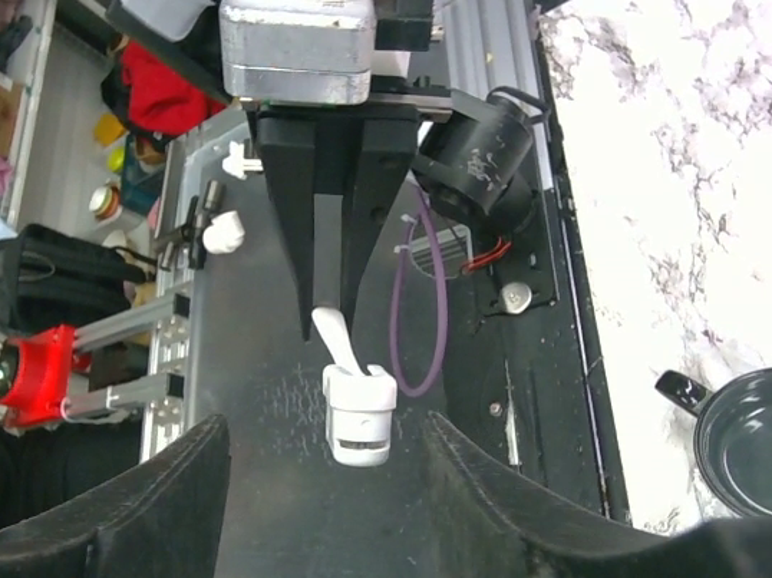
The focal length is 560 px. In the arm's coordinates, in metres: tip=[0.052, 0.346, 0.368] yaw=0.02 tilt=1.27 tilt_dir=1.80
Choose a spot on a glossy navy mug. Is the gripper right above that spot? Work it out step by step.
Glossy navy mug: at (748, 422)
Going straight down, the gripper lands at: (608, 498)
Gap right in the image ≈ 0.099 m
Gap up in the image ≈ 0.043 m
Image right, in the arm's axes = (cos(yaw), sin(yaw)) = (cos(0.02), sin(0.02)) = (1.000, 0.020)
Image up, in the arm's axes = (-sin(yaw), cos(yaw)) = (-0.020, 1.000)
Move = gap right × image right + gap up × image up = 0.099 × (1.000, 0.020) + 0.043 × (-0.020, 1.000) = (0.098, 0.045) m
Target = tip + move = (0.052, 0.346) + (0.098, 0.045) = (0.150, 0.391) m
Distance to move = √(0.098² + 0.045²) = 0.108 m
Lined up (within 0.02 m)? 0.108 ≥ 0.02, so no
